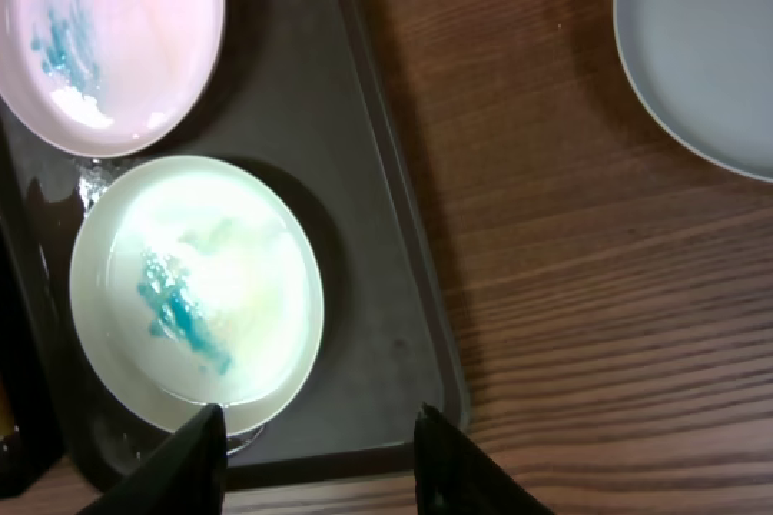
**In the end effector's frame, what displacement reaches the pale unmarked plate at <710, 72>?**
The fingertips need to go 7.6 inches to the right, 2.3 inches up and 6.9 inches forward.

